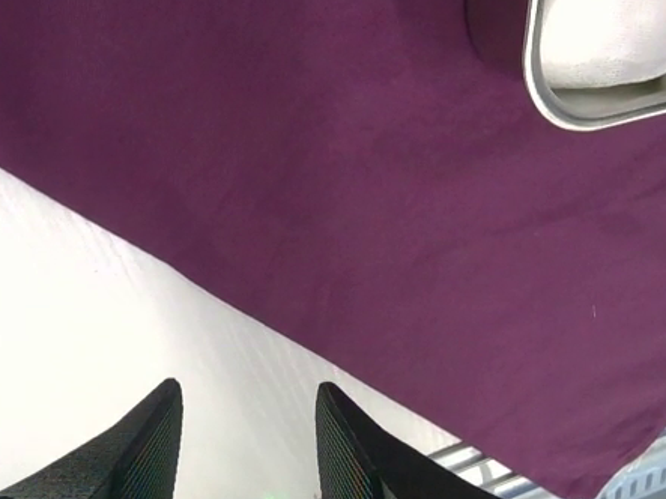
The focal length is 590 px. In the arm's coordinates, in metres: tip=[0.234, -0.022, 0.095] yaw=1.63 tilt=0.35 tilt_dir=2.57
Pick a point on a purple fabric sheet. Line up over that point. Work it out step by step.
Purple fabric sheet: at (287, 122)
Spot straight below the gripper: (202, 246)
Offset right in the picture ≈ 0.031 m
Offset up in the picture ≈ 0.043 m
Picture right, in the arm's axes = (cos(yaw), sin(yaw)) = (cos(1.63), sin(1.63)) = (-0.059, 0.998)
Picture up, in the arm's axes = (-sin(yaw), cos(yaw)) = (-0.998, -0.059)
Move = offset right · picture right + offset up · picture up = 0.031 · (-0.059, 0.998) + 0.043 · (-0.998, -0.059) = (-0.045, 0.028) m
Target = tip + move = (0.234, -0.022) + (-0.045, 0.028) = (0.189, 0.006) m
Distance to move = √((-0.045)² + 0.028²) = 0.053 m
Lined up before the move (within 0.02 m)? 0.053 ≥ 0.02, so no
